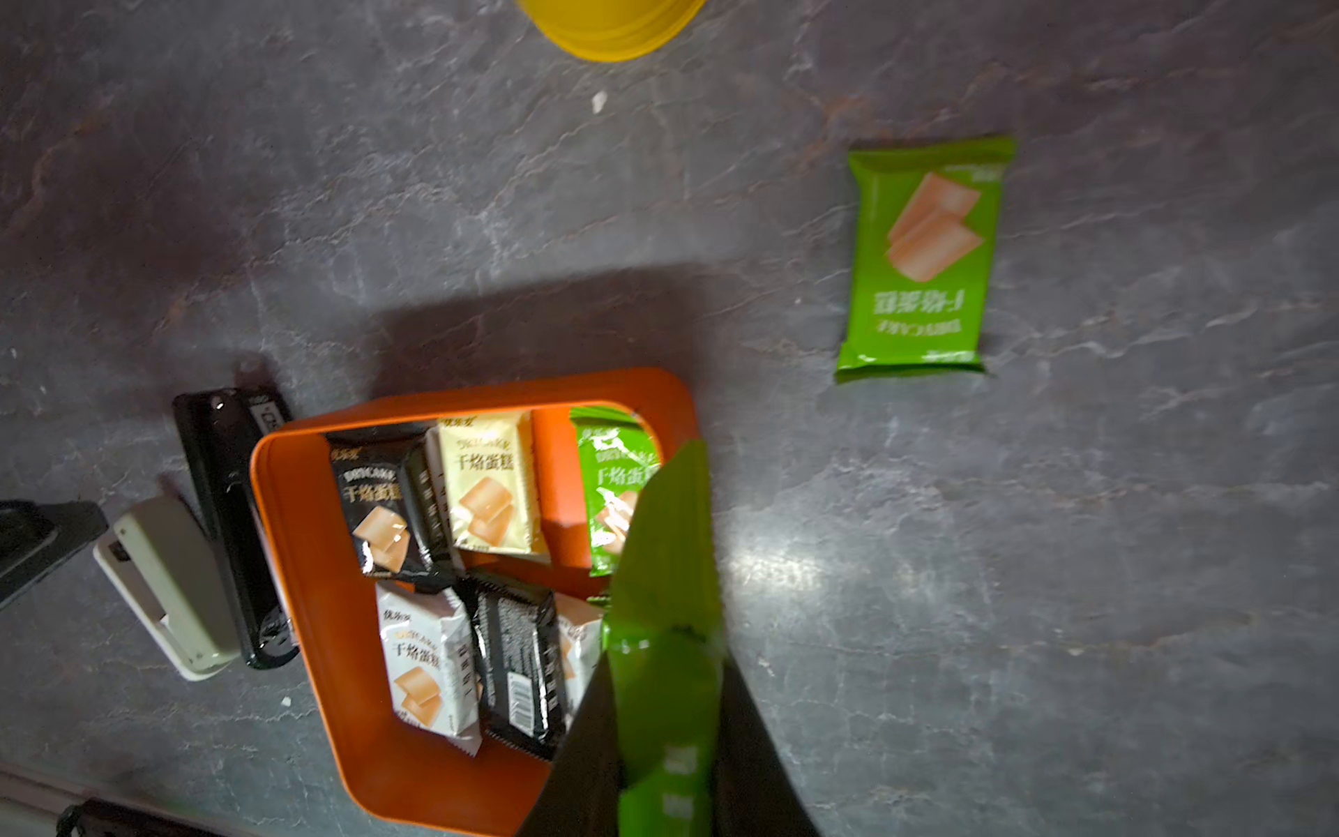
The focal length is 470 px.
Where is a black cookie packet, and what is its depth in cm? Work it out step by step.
Pixel: (513, 614)
Edge pixels: (505, 577), (533, 754)
Size in the image = sqrt((533 - 505)^2 + (754 - 577)^2) = 179 px
Actual size: about 7.9 cm
Depth = focal length * actual size / size in the image = 470 * 7.9 / 179 = 20.7 cm
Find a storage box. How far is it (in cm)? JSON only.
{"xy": [411, 780], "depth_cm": 23.9}
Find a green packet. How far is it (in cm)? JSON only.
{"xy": [932, 190], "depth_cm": 16.0}
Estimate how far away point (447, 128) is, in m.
0.211
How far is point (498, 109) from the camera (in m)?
0.204
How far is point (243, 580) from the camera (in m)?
0.259
